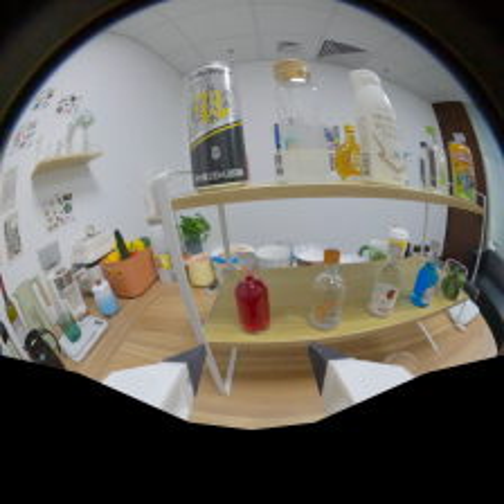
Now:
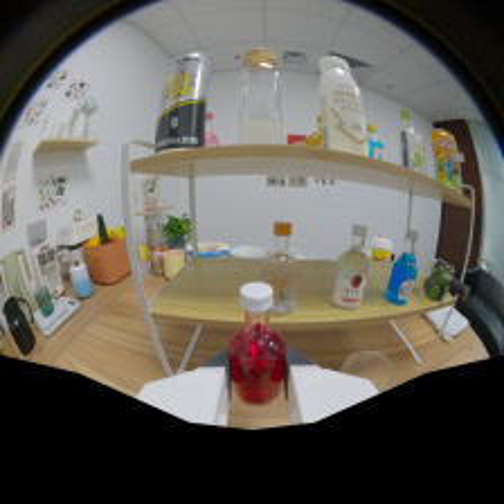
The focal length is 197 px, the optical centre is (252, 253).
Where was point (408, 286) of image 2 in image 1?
[430, 292]
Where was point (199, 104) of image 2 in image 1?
[236, 128]
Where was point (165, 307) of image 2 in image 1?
[219, 333]
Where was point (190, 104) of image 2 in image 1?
[228, 129]
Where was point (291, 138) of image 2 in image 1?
hidden
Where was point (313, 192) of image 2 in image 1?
hidden
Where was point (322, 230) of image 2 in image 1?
[335, 217]
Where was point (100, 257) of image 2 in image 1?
[122, 272]
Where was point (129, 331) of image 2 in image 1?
[167, 347]
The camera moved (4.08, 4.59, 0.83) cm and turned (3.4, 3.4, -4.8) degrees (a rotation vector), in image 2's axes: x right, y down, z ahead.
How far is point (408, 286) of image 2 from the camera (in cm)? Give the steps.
In image 1: (430, 292)
Lens distortion: too large to triangulate
Estimated depth ≈ 18.9 cm
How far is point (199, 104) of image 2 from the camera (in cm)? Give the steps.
In image 1: (236, 128)
Lens distortion: too large to triangulate
Estimated depth ≈ 15.3 cm
